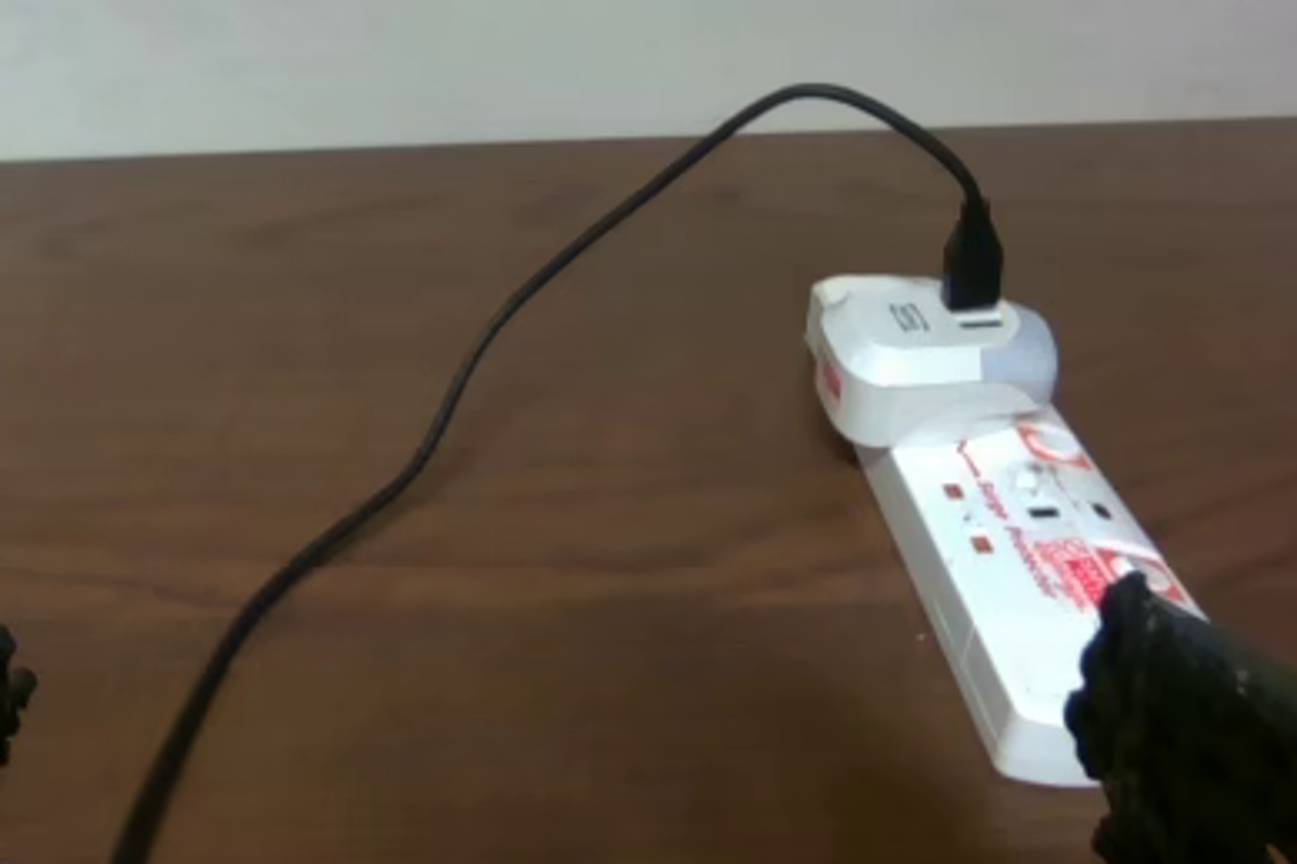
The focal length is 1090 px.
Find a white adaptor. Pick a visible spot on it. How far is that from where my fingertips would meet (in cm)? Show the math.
Where the fingertips would meet: at (514, 706), depth: about 9.5 cm
White adaptor: at (1018, 535), depth: about 30.1 cm
Ahead = object depth - fingertip depth = 30.1 - 9.5 = 20.6 cm
Right of the fingertips: about 14.0 cm
Down from the fingertips: about 2.9 cm
Total distance = sqrt(ahead^2 + right^2 + down^2) = sqrt(20.6^2 + 14.0^2 + 2.9^2) = 25.1 cm
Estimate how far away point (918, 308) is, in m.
0.341
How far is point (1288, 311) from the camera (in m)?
0.432
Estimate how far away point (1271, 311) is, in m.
0.433
